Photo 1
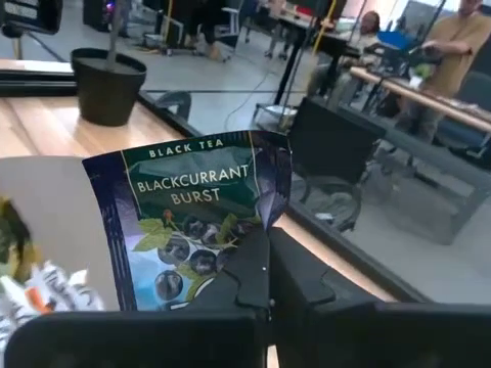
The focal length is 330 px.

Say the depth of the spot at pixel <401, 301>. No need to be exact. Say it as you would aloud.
Forty centimetres.
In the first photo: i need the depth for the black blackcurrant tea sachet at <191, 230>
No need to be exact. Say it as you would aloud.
Twelve centimetres.
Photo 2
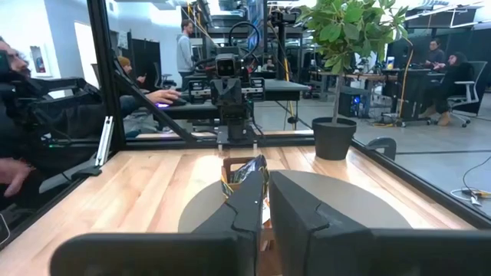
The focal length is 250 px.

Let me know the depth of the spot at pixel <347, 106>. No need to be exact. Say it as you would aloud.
Four hundred eighty centimetres.
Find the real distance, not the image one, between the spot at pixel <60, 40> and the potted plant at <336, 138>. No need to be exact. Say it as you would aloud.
Four hundred seventy-seven centimetres.
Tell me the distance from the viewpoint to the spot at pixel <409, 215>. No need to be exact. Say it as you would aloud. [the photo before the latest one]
Two hundred fifty-eight centimetres.
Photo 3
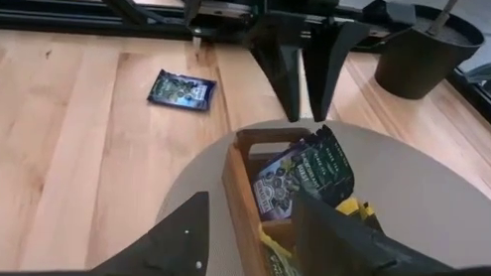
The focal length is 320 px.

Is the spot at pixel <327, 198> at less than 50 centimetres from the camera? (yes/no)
Yes.
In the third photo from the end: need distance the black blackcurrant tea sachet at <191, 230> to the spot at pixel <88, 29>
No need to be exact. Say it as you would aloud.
Four hundred eighty-five centimetres.
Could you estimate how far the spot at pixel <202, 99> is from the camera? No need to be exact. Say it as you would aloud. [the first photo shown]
Three hundred thirty-eight centimetres.
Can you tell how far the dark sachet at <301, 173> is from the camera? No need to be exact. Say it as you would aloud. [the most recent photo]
Twenty-seven centimetres.
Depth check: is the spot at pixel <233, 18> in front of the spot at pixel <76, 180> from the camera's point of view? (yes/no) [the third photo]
Yes.
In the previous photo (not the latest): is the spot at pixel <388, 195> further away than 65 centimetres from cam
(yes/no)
No.
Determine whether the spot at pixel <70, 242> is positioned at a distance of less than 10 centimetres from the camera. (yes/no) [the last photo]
No.
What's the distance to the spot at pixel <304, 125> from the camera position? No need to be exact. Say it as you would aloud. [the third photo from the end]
Two hundred forty-one centimetres.
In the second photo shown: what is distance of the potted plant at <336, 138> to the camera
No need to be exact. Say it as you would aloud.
Sixty-five centimetres.
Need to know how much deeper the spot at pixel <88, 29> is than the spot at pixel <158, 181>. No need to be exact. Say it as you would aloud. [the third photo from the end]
Three hundred ninety-eight centimetres.
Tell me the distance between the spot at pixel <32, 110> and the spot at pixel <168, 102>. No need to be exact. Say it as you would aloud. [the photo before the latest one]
Fifty-one centimetres.
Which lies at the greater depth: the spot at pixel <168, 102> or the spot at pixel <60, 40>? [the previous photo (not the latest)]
The spot at pixel <60, 40>.
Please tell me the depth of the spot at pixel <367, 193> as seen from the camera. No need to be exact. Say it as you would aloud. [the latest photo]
Thirty-five centimetres.
